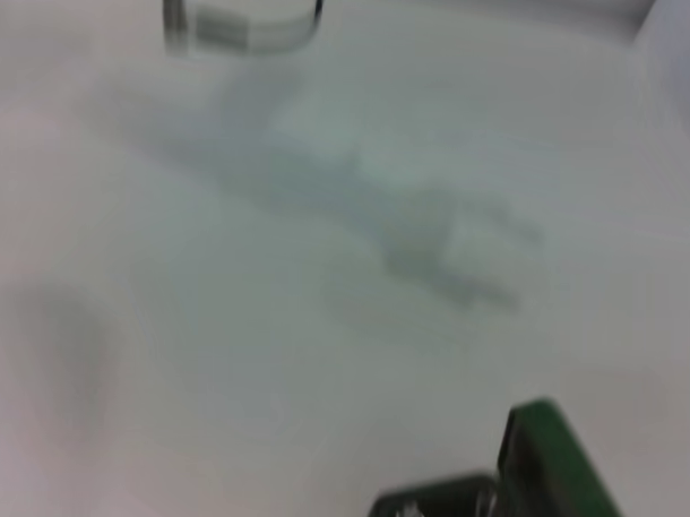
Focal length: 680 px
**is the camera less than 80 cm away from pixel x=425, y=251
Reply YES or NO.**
YES

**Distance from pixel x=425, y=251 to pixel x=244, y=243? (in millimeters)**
114 mm

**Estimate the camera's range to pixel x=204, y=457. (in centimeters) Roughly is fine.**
31 cm

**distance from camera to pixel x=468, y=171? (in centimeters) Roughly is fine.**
49 cm

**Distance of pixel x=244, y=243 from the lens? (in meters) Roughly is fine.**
0.40 m

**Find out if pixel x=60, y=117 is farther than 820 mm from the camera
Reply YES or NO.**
NO

